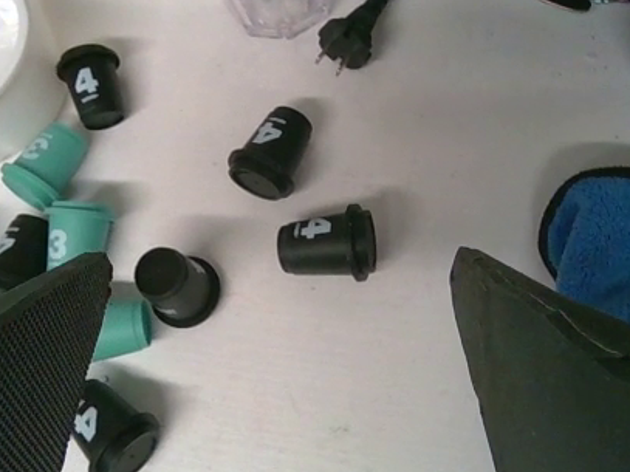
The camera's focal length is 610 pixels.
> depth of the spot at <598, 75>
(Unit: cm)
It's roughly 31.5 centimetres from the lens.
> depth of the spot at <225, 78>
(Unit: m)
Approximately 0.348 metres.
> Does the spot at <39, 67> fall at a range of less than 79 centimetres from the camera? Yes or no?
yes
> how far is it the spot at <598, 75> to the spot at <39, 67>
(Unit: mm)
The distance is about 296 millimetres.
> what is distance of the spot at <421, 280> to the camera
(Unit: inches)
11.8 inches or so.
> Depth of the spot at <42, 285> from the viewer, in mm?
Depth: 116 millimetres.
